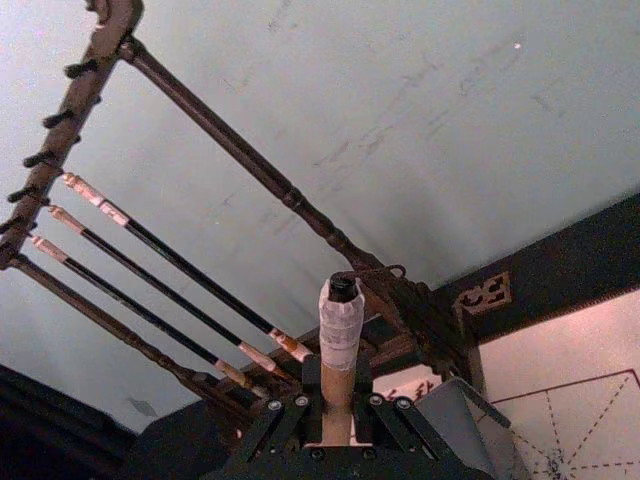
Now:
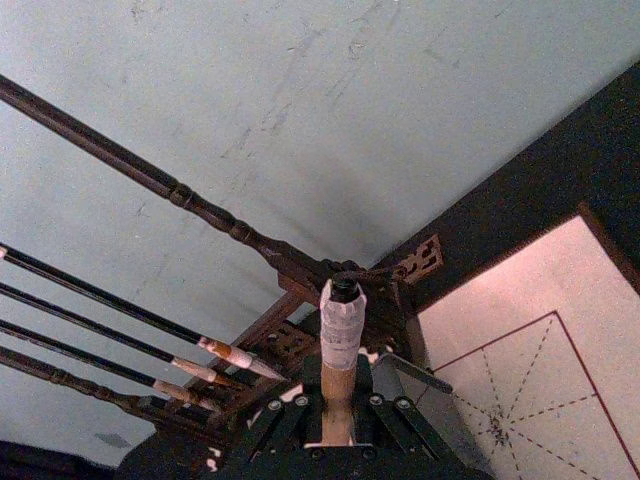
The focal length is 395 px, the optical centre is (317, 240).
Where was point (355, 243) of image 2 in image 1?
[421, 265]
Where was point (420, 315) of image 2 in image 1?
[482, 347]
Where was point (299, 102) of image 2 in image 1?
[400, 126]
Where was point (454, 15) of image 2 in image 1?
[571, 68]
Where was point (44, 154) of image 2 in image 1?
[157, 137]
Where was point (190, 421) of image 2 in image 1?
[235, 404]
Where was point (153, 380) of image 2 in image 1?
[216, 359]
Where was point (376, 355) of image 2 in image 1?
[440, 377]
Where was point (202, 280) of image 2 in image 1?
[266, 274]
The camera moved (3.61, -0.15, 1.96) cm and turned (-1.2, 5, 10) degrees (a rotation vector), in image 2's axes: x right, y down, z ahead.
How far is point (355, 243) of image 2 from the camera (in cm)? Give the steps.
Same point in image 1: (421, 265)
Lens distortion: small
Corrected for the turn = (421, 265) rotated by (1.2, -5, -10) degrees = (387, 241)
Disparity in x = 387 - 355 = 32 px
Pixels from centre = 387 - 317 = 70 px
Depth = (focal length * move right - pixels from centre * move ahead) / disparity = (395 * 3.61 - 70 * 1.96) / 32 = (1425.95 - 137.2) / 32 = 1288.75 / 32 = 40.3 cm
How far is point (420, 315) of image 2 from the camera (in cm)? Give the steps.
Same point in image 1: (482, 347)
Lens distortion: small
Corrected for the turn = (482, 347) rotated by (1.2, -5, -10) degrees = (457, 309)
Disparity in x = 457 - 420 = 37 px
Pixels from centre = 457 - 317 = 140 px
Depth = (focal length * move right - pixels from centre * move ahead) / disparity = (395 * 3.61 - 140 * 1.96) / 37 = (1425.95 - 274.4) / 37 = 1151.55 / 37 = 31.1 cm
